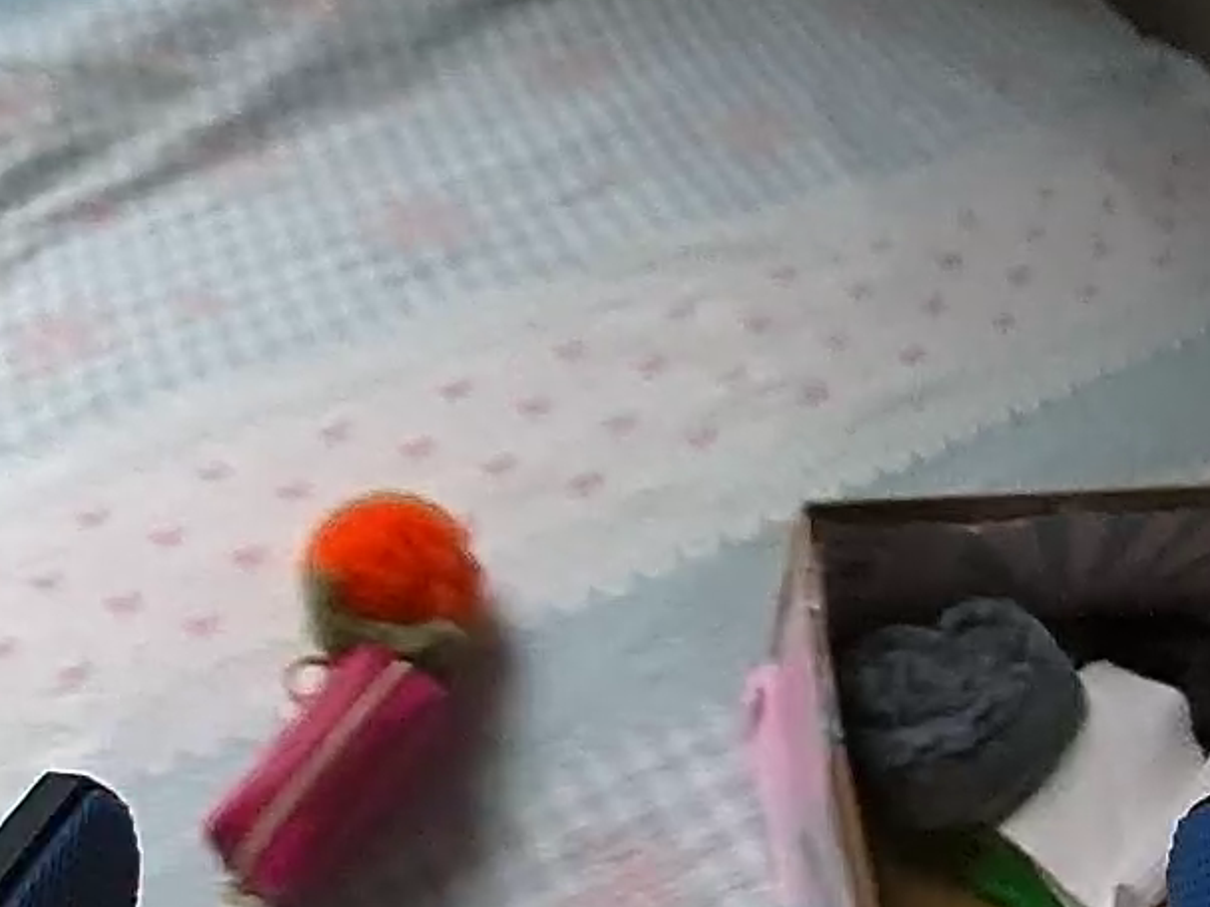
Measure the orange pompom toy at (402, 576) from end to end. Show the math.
Real span ≈ 7.0 cm
Edges: (303, 576), (481, 576)
Span in pixels = 481 − 303 = 178 px
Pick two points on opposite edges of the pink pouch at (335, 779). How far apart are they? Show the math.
Real span ≈ 4.6 cm
Edges: (279, 734), (378, 814)
Span in pixels = √((378 − 279)² + (814 − 734)²) = 127 px
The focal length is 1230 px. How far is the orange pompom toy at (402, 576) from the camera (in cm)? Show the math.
Distance from the camera = focal length × real span / span in pixels = 1230 × 7.0 / 178 = 48.4 cm
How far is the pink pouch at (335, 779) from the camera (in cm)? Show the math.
Distance from the camera = focal length × real span / span in pixels = 1230 × 4.6 / 127 = 44.6 cm
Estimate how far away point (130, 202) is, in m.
0.601
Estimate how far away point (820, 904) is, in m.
0.397
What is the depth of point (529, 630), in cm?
51.8
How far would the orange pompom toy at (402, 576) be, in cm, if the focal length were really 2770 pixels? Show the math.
Distance from the camera = focal length × real span / span in pixels = 2770 × 7.0 / 178 = 108.9 cm
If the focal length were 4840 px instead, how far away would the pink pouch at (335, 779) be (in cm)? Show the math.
Distance from the camera = focal length × real span / span in pixels = 4840 × 4.6 / 127 = 175.3 cm
